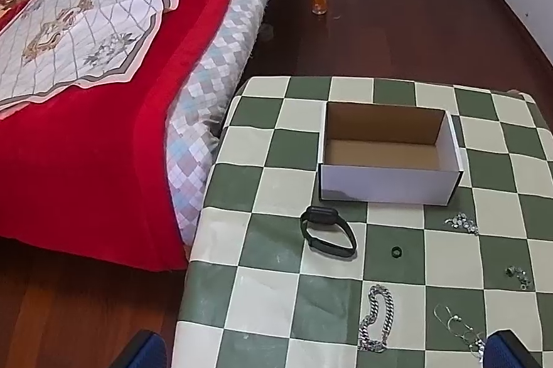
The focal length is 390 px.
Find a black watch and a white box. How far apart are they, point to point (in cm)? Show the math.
Black watch: pixel (325, 217), depth ≈ 47.4 cm
White box: pixel (398, 155), depth ≈ 56.0 cm
Gap across the image ≈ 14.4 cm
Depth gap = 56.0 - 47.4 = 8.6 cm
Straight-line distance = sqrt(gap across the image^2 + depth gap^2) = sqrt(14.4^2 + 8.6^2) = 16.8 cm
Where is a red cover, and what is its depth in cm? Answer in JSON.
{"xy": [70, 175], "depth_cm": 56.3}
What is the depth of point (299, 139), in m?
0.58
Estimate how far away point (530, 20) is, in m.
1.52
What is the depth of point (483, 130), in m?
0.60
